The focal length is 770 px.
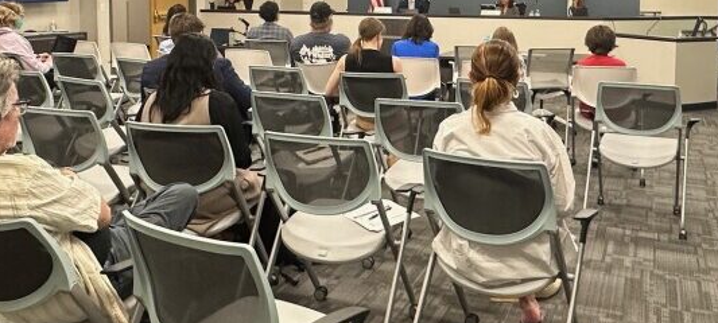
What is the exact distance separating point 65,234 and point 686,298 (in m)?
2.66

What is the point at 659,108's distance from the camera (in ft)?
14.3

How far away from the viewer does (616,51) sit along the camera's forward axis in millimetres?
9494

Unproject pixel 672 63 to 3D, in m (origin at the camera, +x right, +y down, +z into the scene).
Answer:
(3.63, -1.13, 8.66)

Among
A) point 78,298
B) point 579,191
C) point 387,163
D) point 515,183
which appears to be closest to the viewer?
point 78,298

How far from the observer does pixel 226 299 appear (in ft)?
5.76

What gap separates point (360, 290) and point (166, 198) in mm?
1302

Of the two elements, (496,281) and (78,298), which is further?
(496,281)

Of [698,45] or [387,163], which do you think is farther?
[698,45]

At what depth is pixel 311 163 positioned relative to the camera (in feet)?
9.52

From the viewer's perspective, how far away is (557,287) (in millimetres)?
3489

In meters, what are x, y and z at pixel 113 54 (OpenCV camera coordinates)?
(-2.47, -1.09, 7.89)

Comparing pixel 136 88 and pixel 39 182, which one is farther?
pixel 136 88

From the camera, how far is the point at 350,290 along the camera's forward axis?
3587 millimetres

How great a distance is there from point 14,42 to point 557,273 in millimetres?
5104

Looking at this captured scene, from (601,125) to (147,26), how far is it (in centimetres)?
1091

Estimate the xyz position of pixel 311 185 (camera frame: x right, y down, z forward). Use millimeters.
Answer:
(-177, 88, 2957)

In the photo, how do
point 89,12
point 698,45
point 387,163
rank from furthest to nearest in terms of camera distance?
point 89,12, point 698,45, point 387,163

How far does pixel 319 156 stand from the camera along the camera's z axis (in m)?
2.87

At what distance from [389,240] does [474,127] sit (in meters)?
0.56

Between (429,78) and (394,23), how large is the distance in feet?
15.6

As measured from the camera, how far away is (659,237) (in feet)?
14.2

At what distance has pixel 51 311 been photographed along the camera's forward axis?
213 cm
